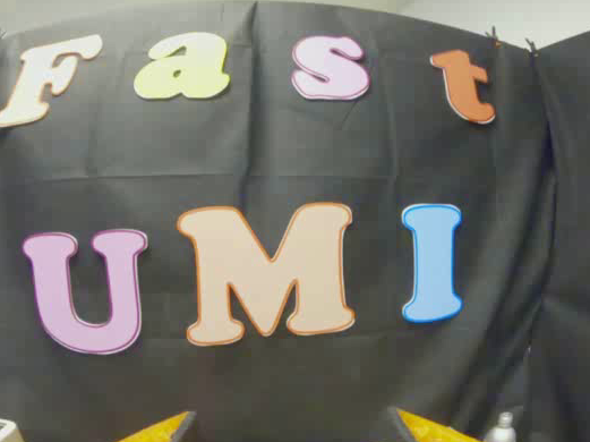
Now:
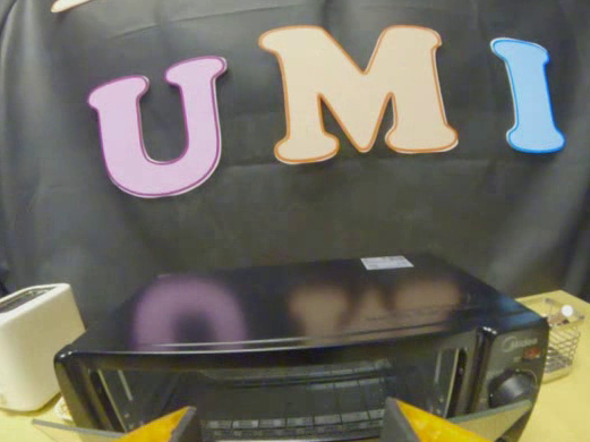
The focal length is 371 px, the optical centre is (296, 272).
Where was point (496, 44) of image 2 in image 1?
[408, 213]
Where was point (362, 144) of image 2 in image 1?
[265, 329]
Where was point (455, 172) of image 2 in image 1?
[351, 346]
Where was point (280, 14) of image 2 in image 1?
[201, 183]
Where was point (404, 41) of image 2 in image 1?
[315, 222]
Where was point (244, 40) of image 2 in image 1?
[165, 212]
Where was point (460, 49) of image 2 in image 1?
[370, 222]
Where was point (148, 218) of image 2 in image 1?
[78, 367]
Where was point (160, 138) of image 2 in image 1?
[87, 300]
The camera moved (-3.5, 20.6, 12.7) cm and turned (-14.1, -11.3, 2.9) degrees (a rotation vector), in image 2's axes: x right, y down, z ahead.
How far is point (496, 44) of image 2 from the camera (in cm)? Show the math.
In image 1: (408, 213)
Lens distortion: too large to triangulate
Depth by eye ≈ 56.9 cm
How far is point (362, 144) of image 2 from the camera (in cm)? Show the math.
In image 1: (265, 329)
Lens distortion: too large to triangulate
Depth by eye ≈ 64.2 cm
